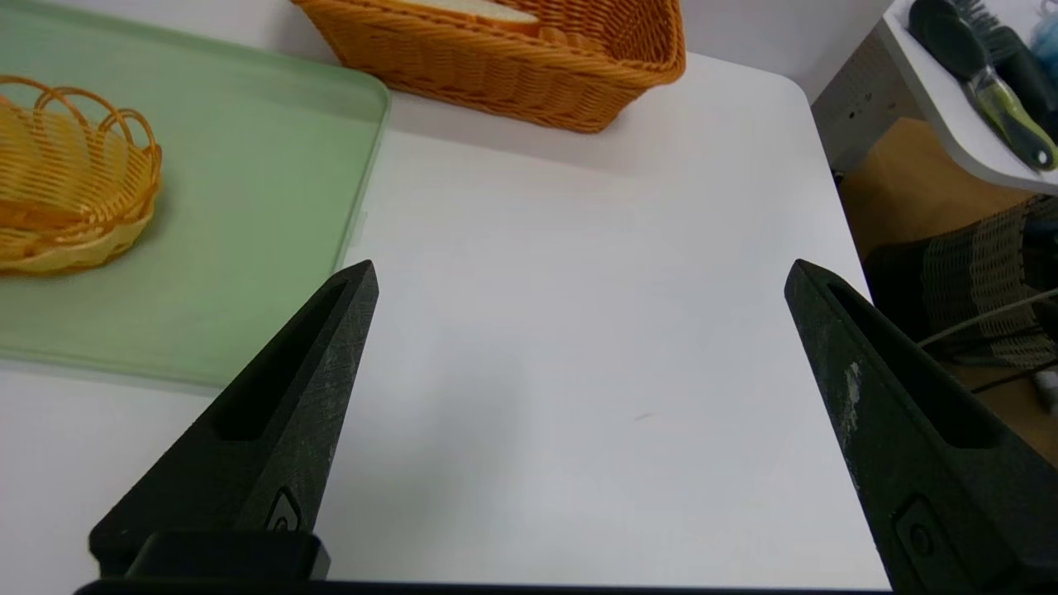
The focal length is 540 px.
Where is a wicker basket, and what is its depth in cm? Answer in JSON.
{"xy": [545, 81], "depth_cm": 39.2}
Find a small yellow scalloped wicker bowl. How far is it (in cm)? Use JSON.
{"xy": [78, 172], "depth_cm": 31.3}
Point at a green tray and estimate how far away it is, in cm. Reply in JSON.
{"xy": [266, 121], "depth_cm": 38.4}
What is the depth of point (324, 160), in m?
0.38
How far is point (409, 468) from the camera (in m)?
0.28
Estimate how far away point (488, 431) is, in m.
0.30
